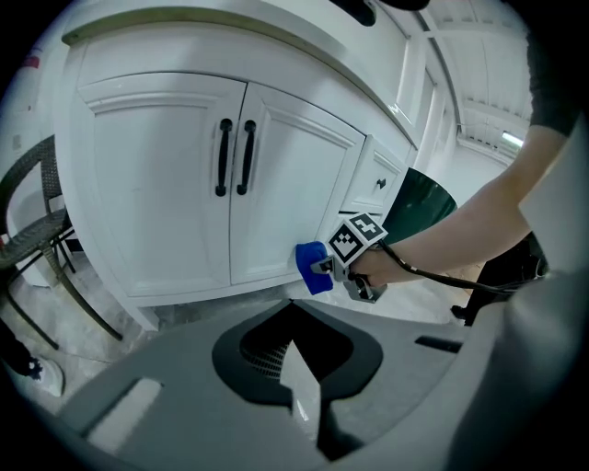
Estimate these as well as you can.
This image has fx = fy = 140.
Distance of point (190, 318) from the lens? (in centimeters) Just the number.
37.2
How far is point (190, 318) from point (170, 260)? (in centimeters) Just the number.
29.9
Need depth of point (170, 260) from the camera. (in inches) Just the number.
9.2
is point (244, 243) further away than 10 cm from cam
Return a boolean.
true
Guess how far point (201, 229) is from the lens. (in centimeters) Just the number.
24.0
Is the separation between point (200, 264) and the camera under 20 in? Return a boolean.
true
